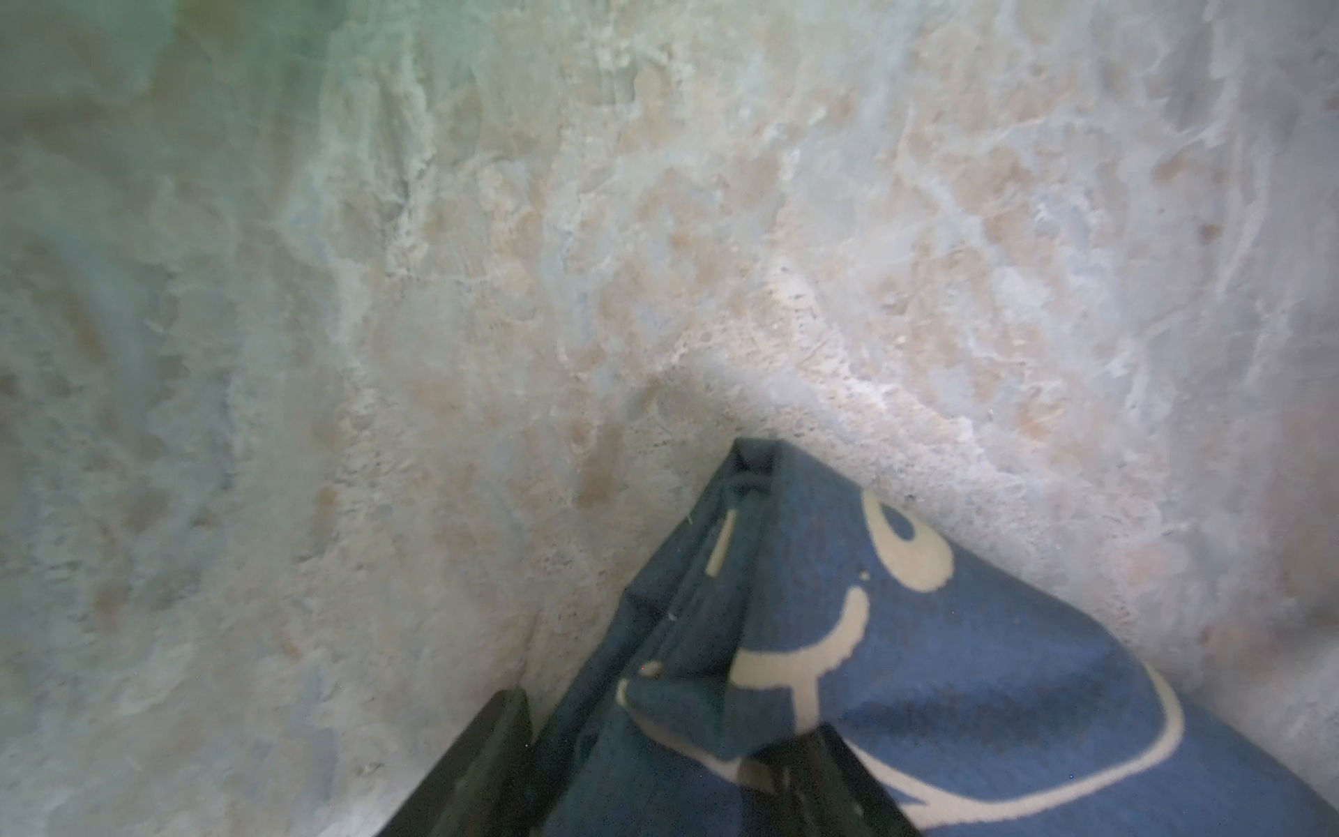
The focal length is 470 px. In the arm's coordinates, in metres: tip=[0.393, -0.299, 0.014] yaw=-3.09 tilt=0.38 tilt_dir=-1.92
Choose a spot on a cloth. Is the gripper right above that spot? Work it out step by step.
Cloth: pixel (722, 684)
Spot straight below the gripper: (659, 690)
Error right in the picture ≈ 0.008 m
Error up in the picture ≈ 0.012 m
Picture right, in the arm's axes = (cos(yaw), sin(yaw)) = (cos(-3.09), sin(-3.09)) = (-0.999, -0.052)
Picture up, in the arm's axes = (-sin(yaw), cos(yaw)) = (0.052, -0.999)
Move = error right × picture right + error up × picture up = 0.008 × (-0.999, -0.052) + 0.012 × (0.052, -0.999) = (-0.007, -0.012) m
Target = tip + move = (0.393, -0.299) + (-0.007, -0.012) = (0.386, -0.311) m
Length of the move = √((-0.007)² + (-0.012)²) = 0.014 m
Lined up (within 0.02 m)? 0.014 < 0.02, so yes
